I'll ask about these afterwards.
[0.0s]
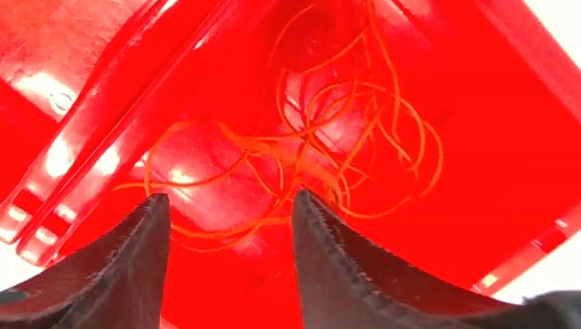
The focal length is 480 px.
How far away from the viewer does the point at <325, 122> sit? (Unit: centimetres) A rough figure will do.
20
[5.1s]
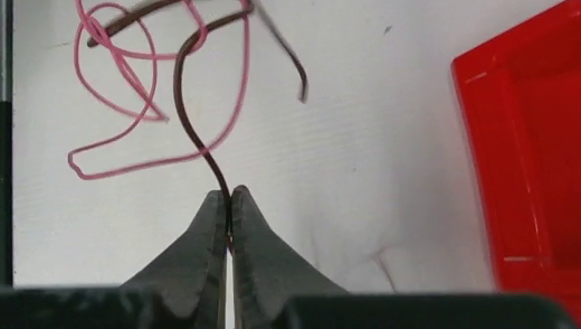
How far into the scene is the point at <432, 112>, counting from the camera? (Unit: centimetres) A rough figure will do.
29
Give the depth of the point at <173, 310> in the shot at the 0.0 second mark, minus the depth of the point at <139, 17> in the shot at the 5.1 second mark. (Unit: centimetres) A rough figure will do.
-14
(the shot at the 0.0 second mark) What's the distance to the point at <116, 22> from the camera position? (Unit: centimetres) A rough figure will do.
18
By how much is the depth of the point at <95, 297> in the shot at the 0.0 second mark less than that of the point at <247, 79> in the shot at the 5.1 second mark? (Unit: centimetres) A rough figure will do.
24
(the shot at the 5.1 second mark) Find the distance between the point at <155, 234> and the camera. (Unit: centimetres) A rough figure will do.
30
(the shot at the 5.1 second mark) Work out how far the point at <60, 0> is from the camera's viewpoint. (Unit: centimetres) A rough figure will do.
35
